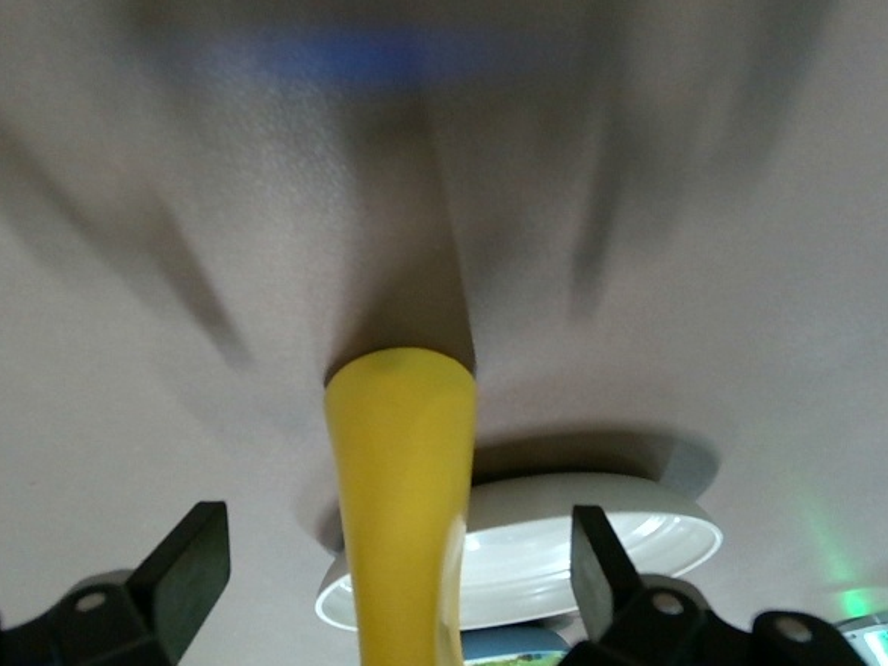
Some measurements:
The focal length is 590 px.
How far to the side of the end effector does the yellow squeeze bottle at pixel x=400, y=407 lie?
0.1 centimetres left.
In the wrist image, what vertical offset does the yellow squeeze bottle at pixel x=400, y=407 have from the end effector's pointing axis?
3.4 centimetres up.
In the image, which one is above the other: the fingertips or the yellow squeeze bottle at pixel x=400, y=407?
The yellow squeeze bottle at pixel x=400, y=407.
